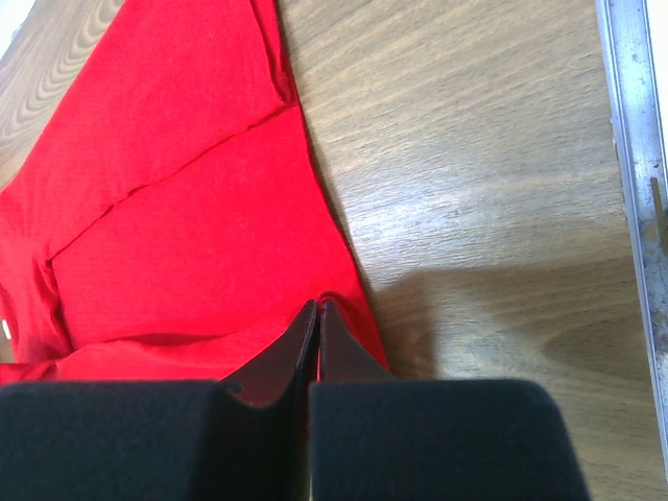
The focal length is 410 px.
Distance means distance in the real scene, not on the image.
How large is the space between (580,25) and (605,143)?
3.5 cm

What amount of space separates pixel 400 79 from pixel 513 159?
53 millimetres

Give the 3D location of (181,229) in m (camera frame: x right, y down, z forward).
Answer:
(-0.102, -0.015, 0.267)

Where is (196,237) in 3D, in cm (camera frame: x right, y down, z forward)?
(-8.8, -1.0, 25.8)

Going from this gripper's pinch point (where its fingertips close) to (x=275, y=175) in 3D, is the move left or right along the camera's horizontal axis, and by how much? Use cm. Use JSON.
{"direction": "left", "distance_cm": 2.5}

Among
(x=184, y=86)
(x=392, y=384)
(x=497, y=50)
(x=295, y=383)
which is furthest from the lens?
(x=184, y=86)

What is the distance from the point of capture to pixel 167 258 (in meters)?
0.283

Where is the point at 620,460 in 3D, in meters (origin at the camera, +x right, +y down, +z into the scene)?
(0.093, 0.068, 0.132)

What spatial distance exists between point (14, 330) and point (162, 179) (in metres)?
0.430

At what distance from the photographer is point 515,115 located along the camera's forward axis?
0.134 metres

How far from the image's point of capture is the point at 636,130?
116 mm

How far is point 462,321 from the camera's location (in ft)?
0.518

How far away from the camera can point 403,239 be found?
16.8cm

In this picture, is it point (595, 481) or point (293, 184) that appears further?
point (293, 184)

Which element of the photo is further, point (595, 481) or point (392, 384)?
point (595, 481)

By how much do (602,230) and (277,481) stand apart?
118 millimetres

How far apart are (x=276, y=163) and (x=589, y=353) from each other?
0.154 m

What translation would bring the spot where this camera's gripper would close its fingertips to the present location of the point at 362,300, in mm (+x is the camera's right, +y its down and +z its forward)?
(18, 1, 34)

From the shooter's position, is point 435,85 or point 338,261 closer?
point 435,85

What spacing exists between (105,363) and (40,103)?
247 millimetres

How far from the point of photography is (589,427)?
0.447 ft

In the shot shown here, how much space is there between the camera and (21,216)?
1.429 feet

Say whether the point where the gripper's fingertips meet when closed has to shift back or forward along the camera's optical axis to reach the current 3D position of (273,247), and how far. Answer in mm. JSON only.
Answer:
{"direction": "forward", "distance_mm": 68}

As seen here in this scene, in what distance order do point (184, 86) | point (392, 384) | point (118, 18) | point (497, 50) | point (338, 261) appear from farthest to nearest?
point (118, 18) → point (184, 86) → point (338, 261) → point (497, 50) → point (392, 384)

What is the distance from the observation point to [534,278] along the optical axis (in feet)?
0.456

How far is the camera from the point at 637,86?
115 millimetres

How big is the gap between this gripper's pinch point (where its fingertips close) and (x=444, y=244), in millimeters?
53
